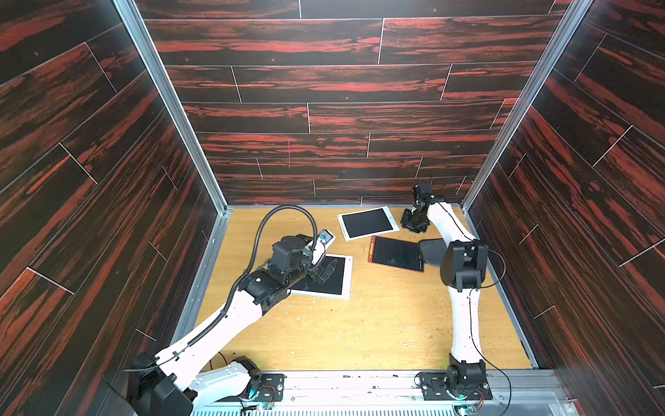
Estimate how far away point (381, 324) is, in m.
0.872
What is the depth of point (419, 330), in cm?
86.2
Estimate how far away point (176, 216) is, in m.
0.902
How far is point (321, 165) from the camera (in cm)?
105.7
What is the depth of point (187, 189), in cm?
97.6
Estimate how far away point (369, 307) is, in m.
0.911
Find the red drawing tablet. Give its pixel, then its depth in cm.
(385, 252), 107.3 cm
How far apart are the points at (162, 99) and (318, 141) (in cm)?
53.1
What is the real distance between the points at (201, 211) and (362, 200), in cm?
72.3
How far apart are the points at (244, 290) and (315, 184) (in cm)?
72.2
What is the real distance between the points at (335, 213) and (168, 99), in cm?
75.0
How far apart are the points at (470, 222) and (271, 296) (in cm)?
107.4
